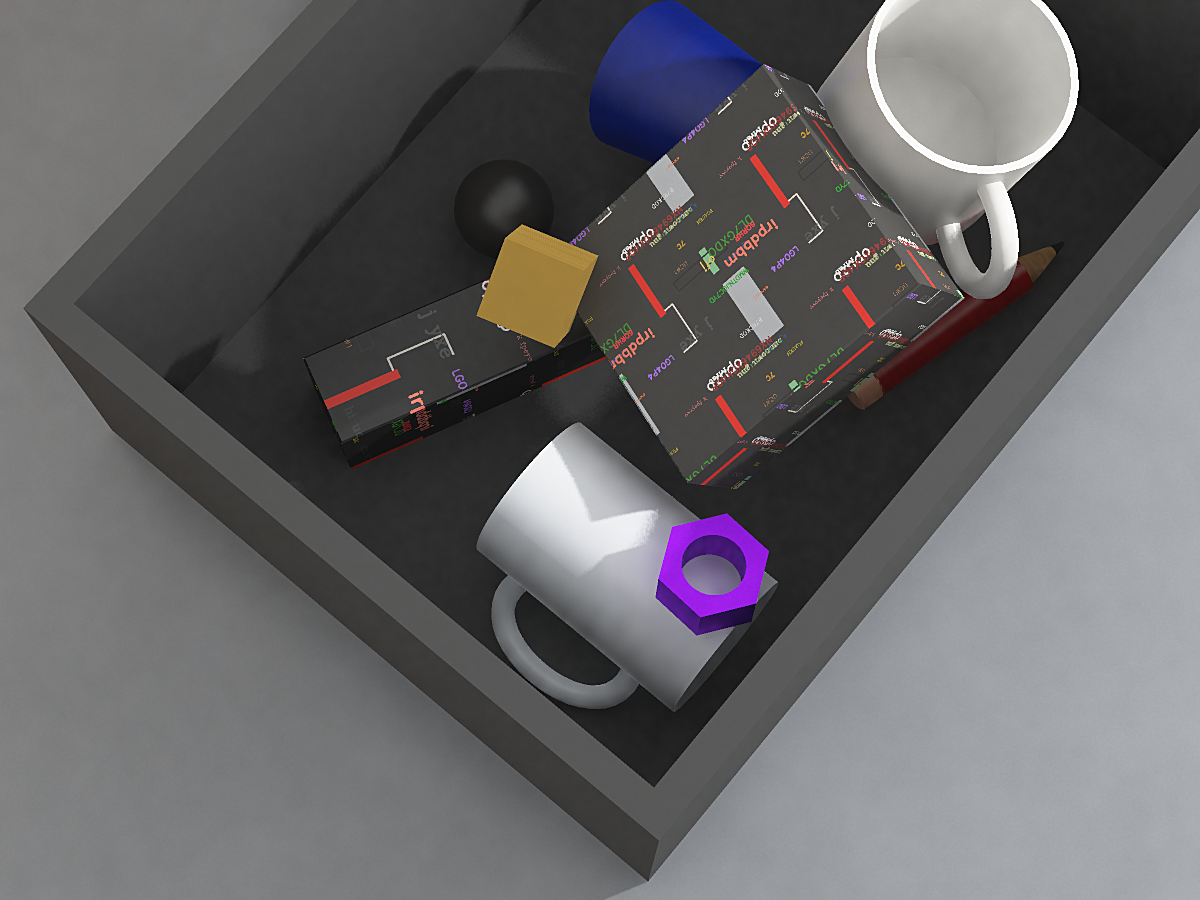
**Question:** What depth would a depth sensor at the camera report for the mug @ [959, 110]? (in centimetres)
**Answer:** about 100.4 cm

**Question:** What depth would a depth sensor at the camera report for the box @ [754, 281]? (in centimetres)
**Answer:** about 92.9 cm

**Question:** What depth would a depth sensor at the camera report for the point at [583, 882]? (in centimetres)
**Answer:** about 100.5 cm

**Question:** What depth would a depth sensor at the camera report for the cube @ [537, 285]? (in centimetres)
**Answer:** about 93.8 cm

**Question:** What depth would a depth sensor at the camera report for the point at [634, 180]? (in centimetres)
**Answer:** about 108.0 cm

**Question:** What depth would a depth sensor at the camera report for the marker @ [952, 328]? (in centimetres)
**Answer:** about 104.6 cm

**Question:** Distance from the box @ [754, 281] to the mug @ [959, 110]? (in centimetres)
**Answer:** about 13.9 cm

